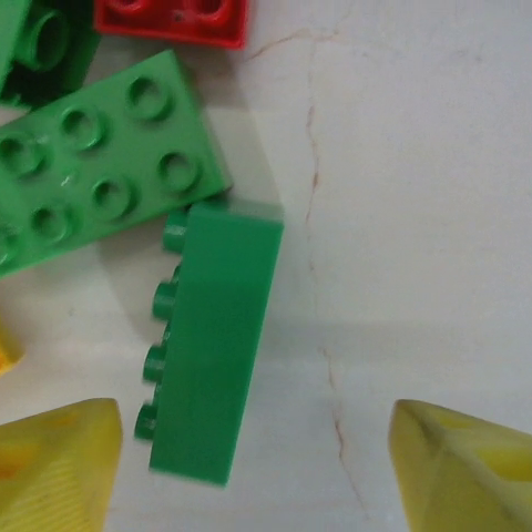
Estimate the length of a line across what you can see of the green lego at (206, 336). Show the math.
True span ≈ 1.9 cm
Opposite edges: (167, 328), (258, 347)
Apparent span = sqrt((258 - 167)^2 + (347 - 328)^2) = 93 px
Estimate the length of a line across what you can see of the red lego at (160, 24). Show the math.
True span ≈ 3.1 cm
Opposite edges: (95, 24), (246, 24)
Apparent span = 246 - 95 = 151 px
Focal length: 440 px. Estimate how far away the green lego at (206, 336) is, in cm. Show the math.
Distance = focal length * true span / apparent span = 440 * 1.9 / 93 = 9.0 cm
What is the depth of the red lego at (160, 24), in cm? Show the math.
Distance = focal length * true span / apparent span = 440 * 3.1 / 151 = 9.0 cm
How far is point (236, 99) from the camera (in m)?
0.110
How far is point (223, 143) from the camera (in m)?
0.112
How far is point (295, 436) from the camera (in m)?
0.131
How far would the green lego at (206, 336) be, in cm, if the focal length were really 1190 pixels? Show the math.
Distance = focal length * true span / apparent span = 1190 * 1.9 / 93 = 24.3 cm
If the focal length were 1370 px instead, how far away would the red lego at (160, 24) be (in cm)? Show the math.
Distance = focal length * true span / apparent span = 1370 * 3.1 / 151 = 28.1 cm
